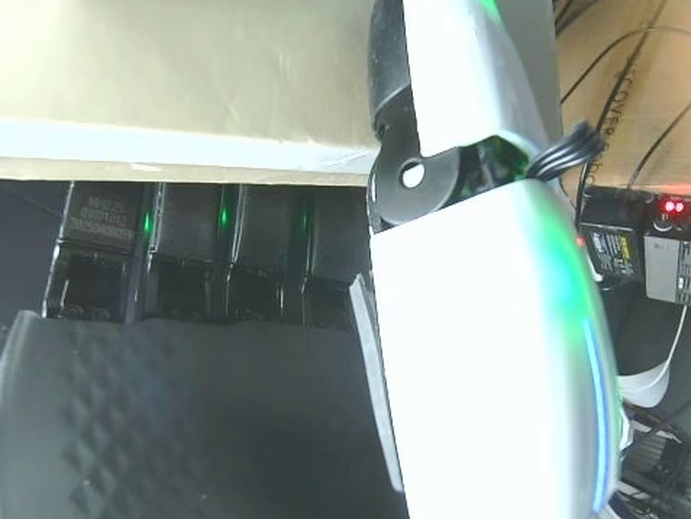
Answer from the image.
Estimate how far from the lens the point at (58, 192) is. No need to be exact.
560 millimetres
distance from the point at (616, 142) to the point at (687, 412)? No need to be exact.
854 millimetres
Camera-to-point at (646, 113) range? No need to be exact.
548 millimetres
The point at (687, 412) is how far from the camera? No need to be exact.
1074 millimetres
